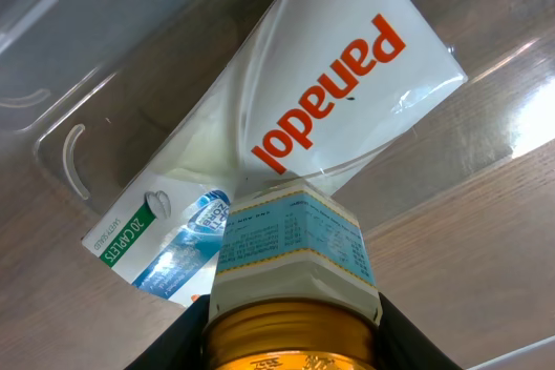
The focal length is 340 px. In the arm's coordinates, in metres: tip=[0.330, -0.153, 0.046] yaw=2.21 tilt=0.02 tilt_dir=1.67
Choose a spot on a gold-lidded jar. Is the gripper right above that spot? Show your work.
Gold-lidded jar: at (287, 337)
Going straight down, the gripper lands at: (291, 207)
Gap right in the picture ≈ 0.000 m
Gap up in the picture ≈ 0.020 m (measured parallel to the ground, though from here the point appears below the landing spot)
Picture right, in the arm's axes = (cos(yaw), sin(yaw)) = (cos(2.21), sin(2.21)) = (-0.597, 0.803)
Picture up, in the arm's axes = (-sin(yaw), cos(yaw)) = (-0.803, -0.597)
Move = gap right × picture right + gap up × picture up = 0.000 × (-0.597, 0.803) + 0.020 × (-0.803, -0.597) = (-0.016, -0.012) m
Target = tip + move = (0.330, -0.153) + (-0.016, -0.012) = (0.314, -0.165) m
Distance to move = √((-0.016)² + (-0.012)²) = 0.02000 m
Lined up (within 0.02 m)? 0.02000 ≥ 0.02, so no
